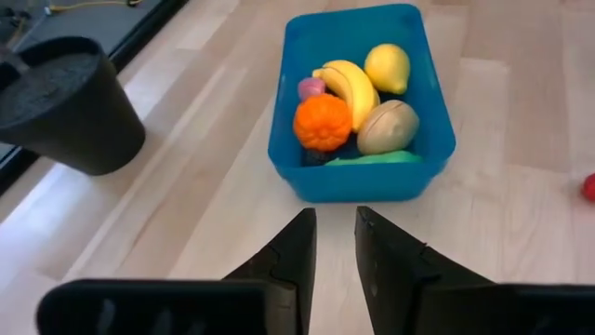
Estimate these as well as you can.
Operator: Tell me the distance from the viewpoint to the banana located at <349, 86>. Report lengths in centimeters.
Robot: Approximately 28 centimeters.
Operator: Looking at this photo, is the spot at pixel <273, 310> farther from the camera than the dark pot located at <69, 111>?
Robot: No.
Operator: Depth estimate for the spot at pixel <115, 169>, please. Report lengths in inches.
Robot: Approximately 12 inches.
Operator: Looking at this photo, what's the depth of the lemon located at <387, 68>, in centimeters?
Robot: Approximately 28 centimeters.
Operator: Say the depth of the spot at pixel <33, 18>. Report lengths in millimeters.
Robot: Approximately 2939 millimeters.
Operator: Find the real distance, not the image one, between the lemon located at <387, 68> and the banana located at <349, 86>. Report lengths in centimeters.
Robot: Approximately 4 centimeters.
